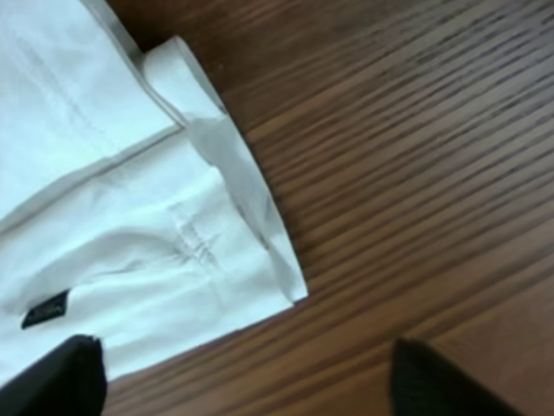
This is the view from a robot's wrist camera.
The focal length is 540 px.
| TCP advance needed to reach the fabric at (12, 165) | 9 cm |
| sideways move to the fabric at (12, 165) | left: 8 cm |
